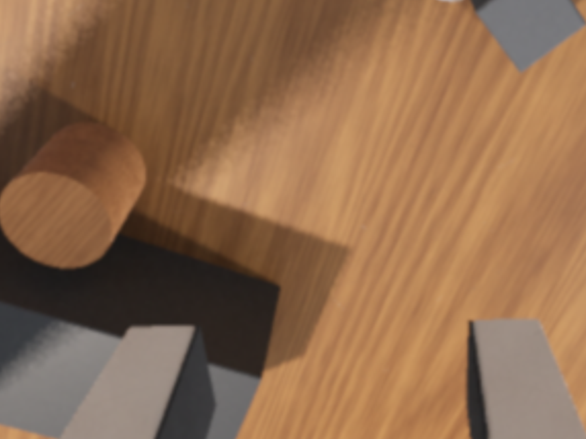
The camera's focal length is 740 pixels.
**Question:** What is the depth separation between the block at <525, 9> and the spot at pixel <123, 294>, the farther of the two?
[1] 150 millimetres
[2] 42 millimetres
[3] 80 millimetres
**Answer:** 3

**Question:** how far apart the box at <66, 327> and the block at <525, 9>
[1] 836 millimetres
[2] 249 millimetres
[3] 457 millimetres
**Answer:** 2

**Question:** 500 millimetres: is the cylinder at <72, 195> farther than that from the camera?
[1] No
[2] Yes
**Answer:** 1

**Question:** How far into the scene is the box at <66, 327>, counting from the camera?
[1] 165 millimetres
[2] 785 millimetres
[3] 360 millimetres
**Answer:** 3

